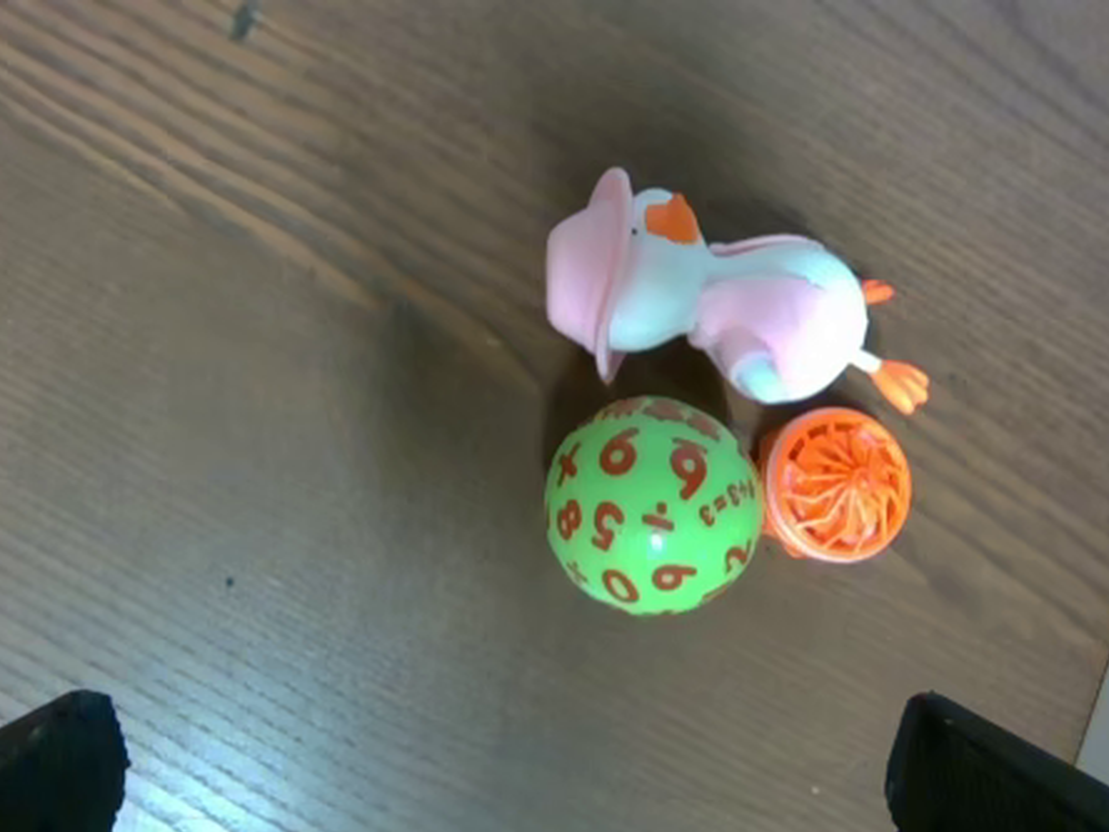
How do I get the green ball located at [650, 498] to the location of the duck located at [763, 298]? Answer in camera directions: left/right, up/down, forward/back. 4.1cm to the right, 6.0cm up, 3.0cm forward
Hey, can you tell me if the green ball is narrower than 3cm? no
